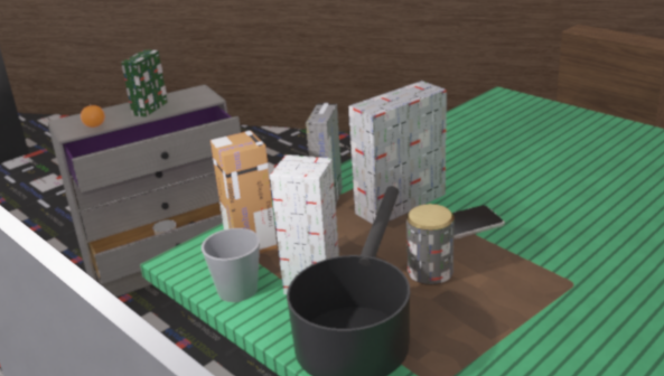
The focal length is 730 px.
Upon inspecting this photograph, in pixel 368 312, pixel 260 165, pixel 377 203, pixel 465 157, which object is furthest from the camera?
pixel 465 157

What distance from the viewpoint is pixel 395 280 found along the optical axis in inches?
41.33

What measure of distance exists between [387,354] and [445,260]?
0.223 m

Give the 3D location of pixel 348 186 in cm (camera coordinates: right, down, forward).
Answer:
(3.4, -0.3, 146.7)

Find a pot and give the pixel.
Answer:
(352, 306)

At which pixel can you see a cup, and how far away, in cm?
(235,271), 111.7 cm

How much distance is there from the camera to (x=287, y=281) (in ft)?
3.770

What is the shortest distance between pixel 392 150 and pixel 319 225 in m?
0.263

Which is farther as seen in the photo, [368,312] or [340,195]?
[340,195]

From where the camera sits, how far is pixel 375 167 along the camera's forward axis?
1.266 m

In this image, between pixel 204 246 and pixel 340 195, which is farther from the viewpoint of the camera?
pixel 340 195

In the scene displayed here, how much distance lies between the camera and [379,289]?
108.6cm

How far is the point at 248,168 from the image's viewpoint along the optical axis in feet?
3.909

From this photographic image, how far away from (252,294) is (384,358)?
28.2cm

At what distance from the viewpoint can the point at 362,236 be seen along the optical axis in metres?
1.297

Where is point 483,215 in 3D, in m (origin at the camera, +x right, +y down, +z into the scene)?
(0.275, 0.050, 1.317)

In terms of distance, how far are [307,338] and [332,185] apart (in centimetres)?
25.0

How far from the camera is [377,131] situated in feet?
4.063

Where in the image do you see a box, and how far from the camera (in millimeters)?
(304, 213), 1077 millimeters

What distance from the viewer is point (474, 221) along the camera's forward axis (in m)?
1.302
